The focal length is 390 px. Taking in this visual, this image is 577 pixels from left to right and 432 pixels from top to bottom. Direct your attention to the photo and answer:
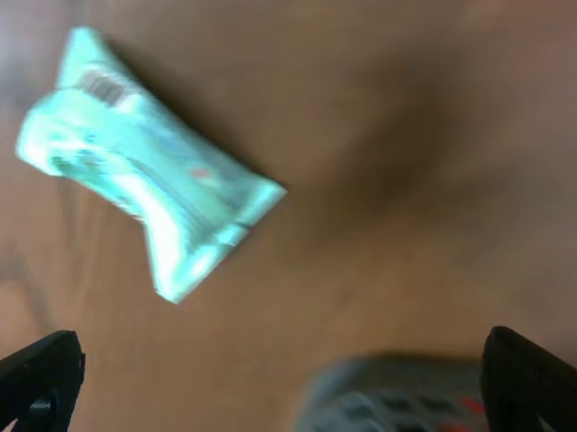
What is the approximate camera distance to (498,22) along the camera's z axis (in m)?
0.212

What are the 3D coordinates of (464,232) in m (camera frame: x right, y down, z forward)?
(0.120, 0.011, 0.278)

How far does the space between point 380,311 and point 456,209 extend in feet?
0.305

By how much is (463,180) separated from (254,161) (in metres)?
0.135

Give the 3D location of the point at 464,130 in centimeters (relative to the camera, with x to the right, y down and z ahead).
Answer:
(10.4, -5.1, 23.9)

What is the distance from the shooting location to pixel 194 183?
18.0 centimetres

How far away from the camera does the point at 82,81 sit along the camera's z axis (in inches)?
6.46

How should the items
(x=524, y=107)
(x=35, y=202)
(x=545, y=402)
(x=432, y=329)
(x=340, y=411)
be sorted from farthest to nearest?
(x=432, y=329) > (x=340, y=411) > (x=524, y=107) > (x=35, y=202) > (x=545, y=402)

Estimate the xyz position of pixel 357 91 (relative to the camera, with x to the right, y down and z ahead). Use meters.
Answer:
(0.037, -0.067, 0.215)

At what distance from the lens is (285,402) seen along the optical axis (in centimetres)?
33.3

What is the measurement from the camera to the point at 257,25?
0.189m

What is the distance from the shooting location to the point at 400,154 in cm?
23.9

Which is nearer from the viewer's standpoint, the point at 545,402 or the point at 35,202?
the point at 545,402

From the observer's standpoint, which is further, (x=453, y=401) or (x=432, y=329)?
(x=432, y=329)

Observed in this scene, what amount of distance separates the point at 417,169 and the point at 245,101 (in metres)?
0.114

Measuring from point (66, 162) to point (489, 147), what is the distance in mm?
236

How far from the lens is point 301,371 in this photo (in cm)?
31.7

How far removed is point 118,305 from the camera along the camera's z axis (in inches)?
9.92

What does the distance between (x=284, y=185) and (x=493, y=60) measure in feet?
0.437

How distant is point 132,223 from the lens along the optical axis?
22.6cm

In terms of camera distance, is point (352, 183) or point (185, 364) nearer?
point (352, 183)

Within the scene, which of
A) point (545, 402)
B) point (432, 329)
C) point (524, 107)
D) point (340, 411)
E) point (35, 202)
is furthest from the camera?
point (432, 329)

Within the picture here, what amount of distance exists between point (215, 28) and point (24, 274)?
0.185 metres
